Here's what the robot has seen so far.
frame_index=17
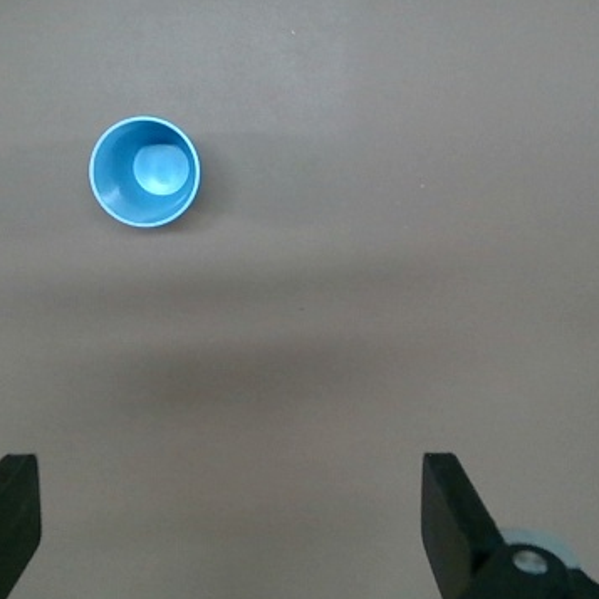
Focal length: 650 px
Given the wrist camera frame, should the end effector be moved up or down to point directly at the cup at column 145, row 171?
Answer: Up
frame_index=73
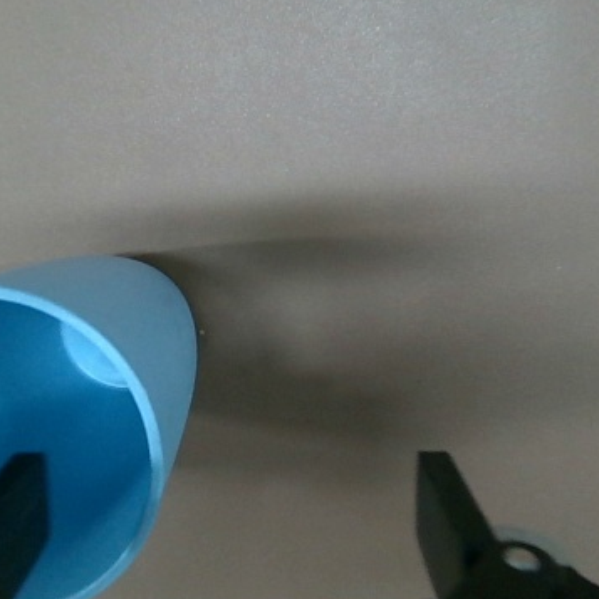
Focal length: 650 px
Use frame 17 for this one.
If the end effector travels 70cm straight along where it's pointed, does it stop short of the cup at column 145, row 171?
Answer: No
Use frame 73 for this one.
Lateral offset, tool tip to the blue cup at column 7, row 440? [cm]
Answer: 7.3cm to the left
